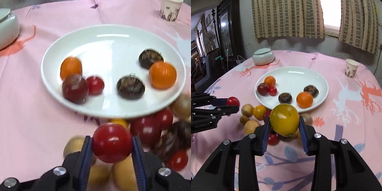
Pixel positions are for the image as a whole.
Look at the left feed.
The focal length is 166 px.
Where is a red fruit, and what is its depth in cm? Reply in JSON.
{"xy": [112, 146], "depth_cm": 10.5}
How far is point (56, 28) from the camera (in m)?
0.39
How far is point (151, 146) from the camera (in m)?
0.20
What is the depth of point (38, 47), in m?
0.34
